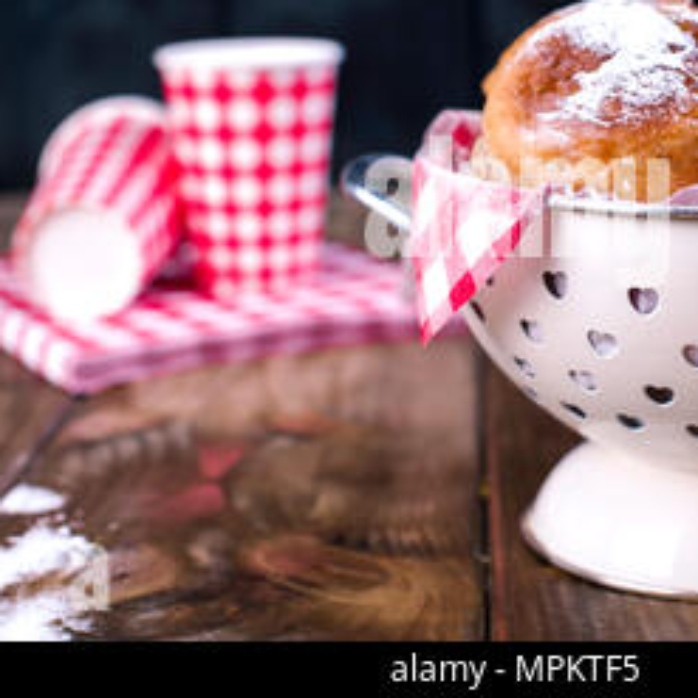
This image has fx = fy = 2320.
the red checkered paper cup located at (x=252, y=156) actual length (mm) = 99
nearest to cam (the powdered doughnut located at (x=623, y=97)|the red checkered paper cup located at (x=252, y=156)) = powdered doughnut
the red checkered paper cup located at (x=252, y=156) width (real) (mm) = 61
